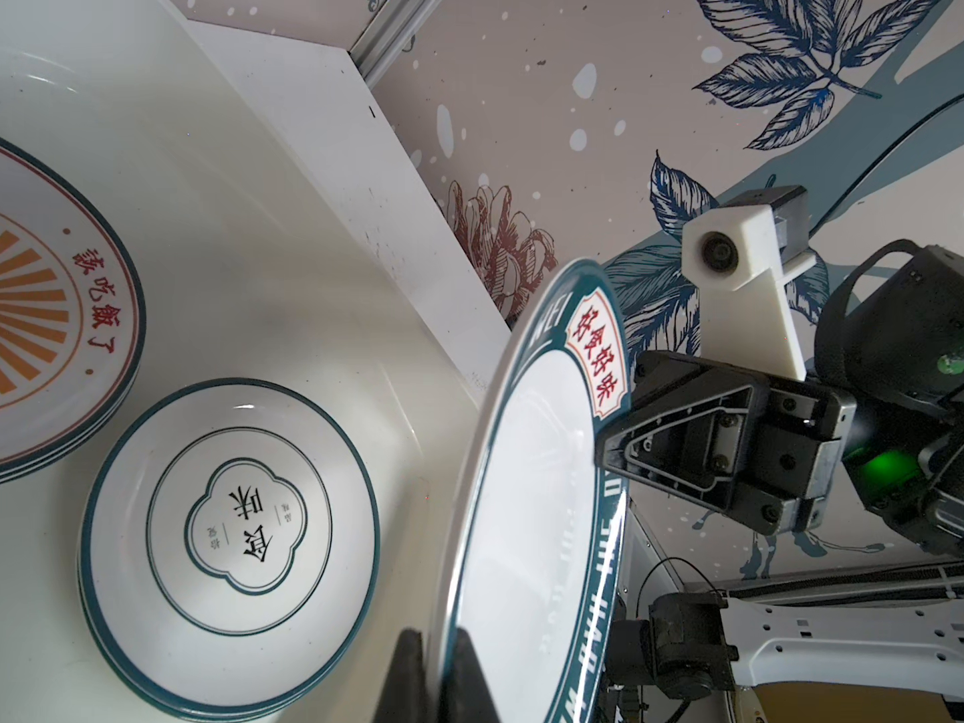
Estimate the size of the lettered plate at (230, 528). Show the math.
Physical size ≈ 17.9 cm
Edge pixels: (82, 533), (376, 568)
Size in pixels = sqrt((376 - 82)^2 + (568 - 533)^2) = 296 px
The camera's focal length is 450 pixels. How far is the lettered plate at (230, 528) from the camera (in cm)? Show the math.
Depth = focal length * physical size / size in pixels = 450 * 17.9 / 296 = 27.2 cm
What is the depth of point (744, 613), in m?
0.45
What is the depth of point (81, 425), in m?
0.23
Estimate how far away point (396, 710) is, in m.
0.07
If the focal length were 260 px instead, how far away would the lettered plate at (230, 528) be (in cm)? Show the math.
Depth = focal length * physical size / size in pixels = 260 * 17.9 / 296 = 15.7 cm
